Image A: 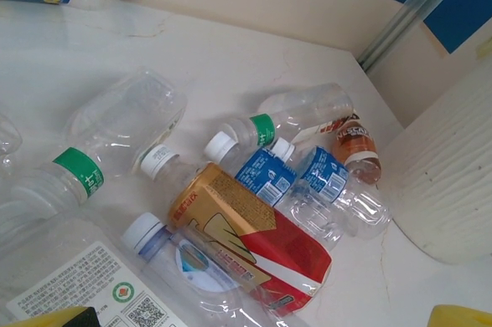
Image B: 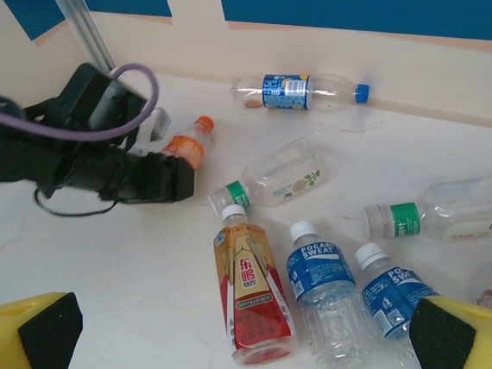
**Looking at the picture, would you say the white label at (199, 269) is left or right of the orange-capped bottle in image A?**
left

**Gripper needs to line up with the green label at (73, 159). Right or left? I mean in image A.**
left

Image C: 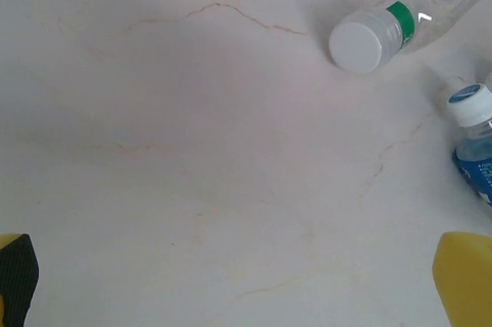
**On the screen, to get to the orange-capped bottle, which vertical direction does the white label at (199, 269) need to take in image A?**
up

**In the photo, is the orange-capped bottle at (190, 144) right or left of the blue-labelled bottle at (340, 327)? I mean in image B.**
left

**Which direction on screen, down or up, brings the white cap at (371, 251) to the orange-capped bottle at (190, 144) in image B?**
up

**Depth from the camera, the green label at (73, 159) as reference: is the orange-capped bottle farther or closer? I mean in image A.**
farther

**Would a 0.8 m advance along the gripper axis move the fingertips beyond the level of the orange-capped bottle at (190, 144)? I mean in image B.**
Yes.

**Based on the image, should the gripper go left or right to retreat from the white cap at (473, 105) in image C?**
left

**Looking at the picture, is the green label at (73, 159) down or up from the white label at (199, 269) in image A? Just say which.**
up

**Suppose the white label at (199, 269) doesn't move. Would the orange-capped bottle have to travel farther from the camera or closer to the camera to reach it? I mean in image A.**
closer

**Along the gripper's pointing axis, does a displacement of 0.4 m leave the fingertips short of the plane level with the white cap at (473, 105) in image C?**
No.

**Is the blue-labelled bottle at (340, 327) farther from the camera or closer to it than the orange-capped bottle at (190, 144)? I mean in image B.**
closer

